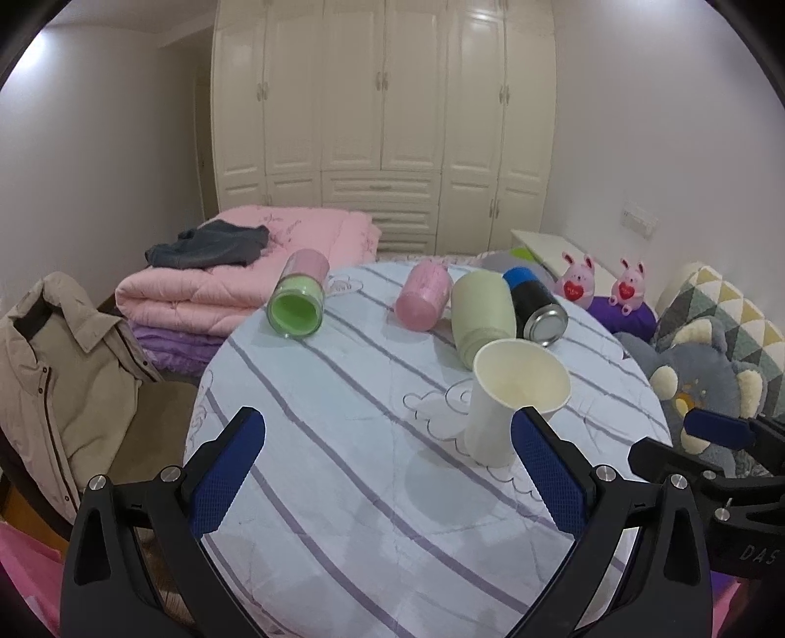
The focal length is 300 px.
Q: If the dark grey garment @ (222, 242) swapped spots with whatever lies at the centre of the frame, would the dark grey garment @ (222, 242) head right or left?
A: right
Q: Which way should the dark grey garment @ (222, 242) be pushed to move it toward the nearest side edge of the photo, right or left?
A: left
